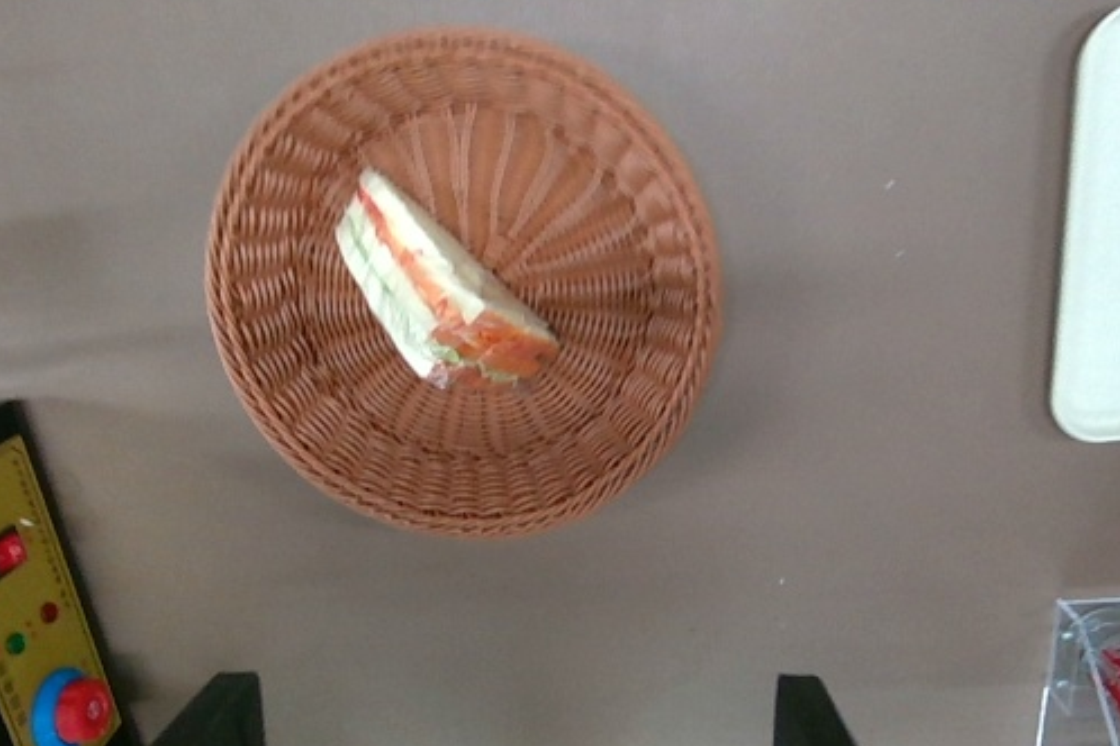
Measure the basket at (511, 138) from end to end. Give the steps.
Actual span ≈ 28.8 cm
Edges: (208, 283), (718, 283)
Span in the image = 718 - 208 = 510 px
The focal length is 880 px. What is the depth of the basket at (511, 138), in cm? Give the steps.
Depth = focal length * actual span / span in the image = 880 * 28.8 / 510 = 49.7 cm
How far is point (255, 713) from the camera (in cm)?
14.7
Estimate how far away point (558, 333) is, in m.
0.542
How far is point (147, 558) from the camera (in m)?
0.611
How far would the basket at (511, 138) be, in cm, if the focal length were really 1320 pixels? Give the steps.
Depth = focal length * actual span / span in the image = 1320 * 28.8 / 510 = 74.5 cm
